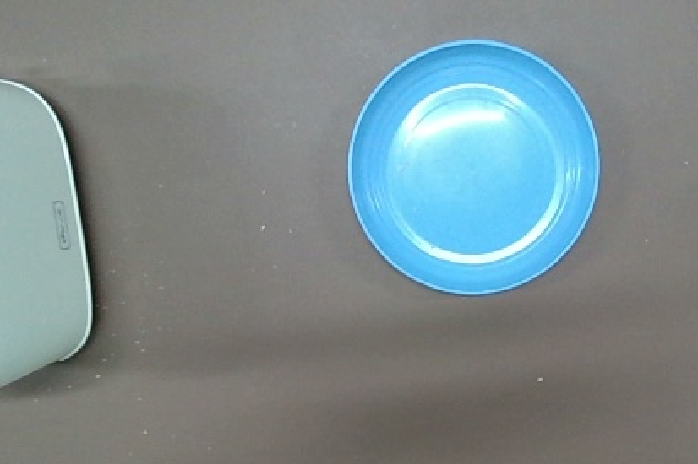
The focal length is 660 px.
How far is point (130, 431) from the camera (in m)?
0.581
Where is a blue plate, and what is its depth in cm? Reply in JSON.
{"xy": [474, 161], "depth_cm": 53.1}
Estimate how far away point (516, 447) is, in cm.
58.4
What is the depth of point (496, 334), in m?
0.565
